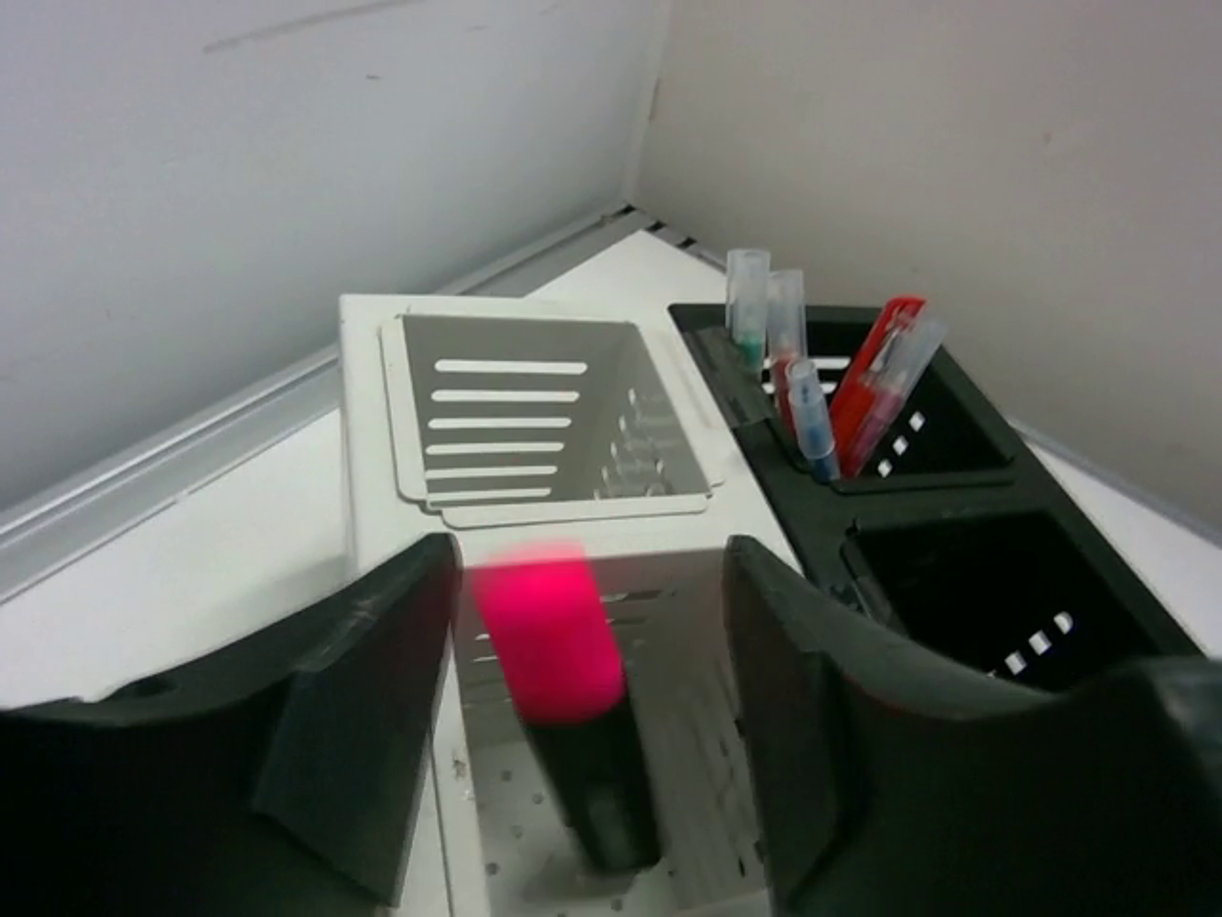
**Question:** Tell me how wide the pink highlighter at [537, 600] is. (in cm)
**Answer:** 2.4 centimeters.

